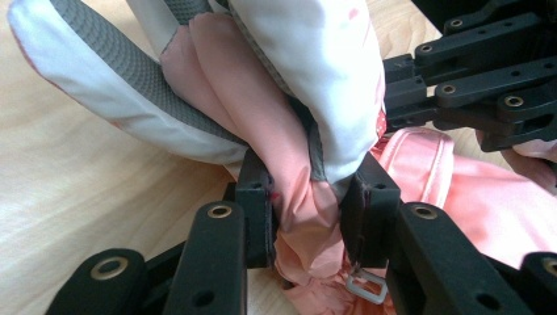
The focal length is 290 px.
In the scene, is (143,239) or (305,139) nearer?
(305,139)

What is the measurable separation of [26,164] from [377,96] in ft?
0.470

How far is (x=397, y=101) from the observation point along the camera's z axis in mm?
127

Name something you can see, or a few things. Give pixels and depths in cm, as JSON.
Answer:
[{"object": "pink fabric", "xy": [304, 204], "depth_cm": 8.6}]

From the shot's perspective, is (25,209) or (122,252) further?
(25,209)

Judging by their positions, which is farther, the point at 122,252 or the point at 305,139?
the point at 305,139

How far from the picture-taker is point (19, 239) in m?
0.111

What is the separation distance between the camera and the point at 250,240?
0.080 metres

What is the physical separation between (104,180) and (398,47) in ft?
0.894

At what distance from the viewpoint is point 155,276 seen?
0.215 feet

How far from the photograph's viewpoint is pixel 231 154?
0.325 ft

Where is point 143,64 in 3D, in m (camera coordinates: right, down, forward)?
(-0.043, -0.030, 0.091)

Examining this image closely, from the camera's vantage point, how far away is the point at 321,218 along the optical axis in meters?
0.089

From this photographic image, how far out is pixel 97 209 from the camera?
0.126m

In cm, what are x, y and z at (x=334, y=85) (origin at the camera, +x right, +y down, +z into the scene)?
(1.3, -1.6, 6.5)

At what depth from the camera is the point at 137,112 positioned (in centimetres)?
8.5

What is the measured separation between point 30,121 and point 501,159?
34.4cm
